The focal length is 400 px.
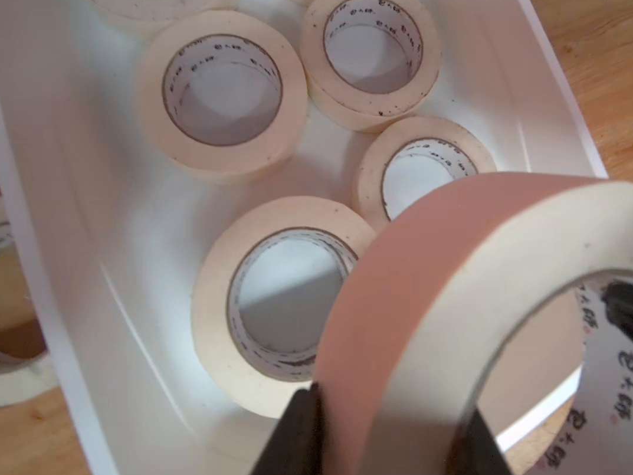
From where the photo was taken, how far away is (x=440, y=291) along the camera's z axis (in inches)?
2.74

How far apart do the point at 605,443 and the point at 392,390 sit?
97 mm

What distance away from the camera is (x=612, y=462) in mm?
116

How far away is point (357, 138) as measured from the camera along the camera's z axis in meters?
0.316

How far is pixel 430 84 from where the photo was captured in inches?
11.38

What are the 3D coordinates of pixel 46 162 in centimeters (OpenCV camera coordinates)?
(-14.5, -4.1, 24.0)

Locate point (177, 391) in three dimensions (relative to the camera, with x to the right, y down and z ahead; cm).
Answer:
(-8.5, 8.9, 28.3)

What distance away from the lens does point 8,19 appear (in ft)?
0.801

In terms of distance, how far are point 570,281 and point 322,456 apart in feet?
0.201

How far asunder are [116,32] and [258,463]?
0.331 metres

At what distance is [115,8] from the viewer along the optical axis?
0.927 ft

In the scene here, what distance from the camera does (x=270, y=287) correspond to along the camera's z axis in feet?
0.994

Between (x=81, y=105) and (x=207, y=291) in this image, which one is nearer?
(x=207, y=291)

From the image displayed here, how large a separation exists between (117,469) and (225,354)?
6.0 cm

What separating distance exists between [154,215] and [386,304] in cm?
25.9

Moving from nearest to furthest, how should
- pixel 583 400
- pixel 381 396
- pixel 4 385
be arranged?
pixel 381 396 < pixel 583 400 < pixel 4 385

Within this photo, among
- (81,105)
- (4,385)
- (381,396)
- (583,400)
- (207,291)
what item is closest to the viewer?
(381,396)

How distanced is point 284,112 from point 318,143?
0.143 ft

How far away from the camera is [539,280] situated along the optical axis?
0.074 meters

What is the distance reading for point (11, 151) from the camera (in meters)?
0.219

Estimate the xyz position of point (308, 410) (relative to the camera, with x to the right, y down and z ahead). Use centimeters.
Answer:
(-0.1, 3.5, 9.2)

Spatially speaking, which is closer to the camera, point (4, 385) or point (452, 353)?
point (452, 353)

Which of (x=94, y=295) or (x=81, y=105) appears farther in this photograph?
(x=81, y=105)
